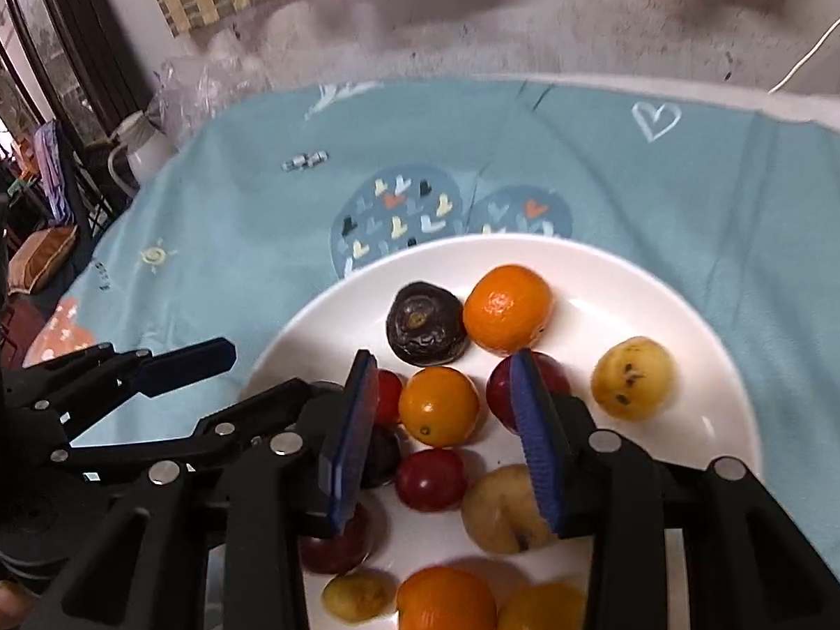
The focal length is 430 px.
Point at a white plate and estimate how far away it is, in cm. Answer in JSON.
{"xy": [610, 299], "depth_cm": 20.5}
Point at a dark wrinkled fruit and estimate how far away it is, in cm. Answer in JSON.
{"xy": [385, 457], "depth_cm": 17.9}
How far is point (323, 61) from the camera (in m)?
0.987
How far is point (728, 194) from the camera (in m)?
0.247
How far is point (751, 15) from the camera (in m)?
0.573
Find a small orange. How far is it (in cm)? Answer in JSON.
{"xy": [439, 403], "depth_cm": 17.7}
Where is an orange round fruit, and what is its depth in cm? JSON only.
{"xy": [447, 608], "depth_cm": 11.3}
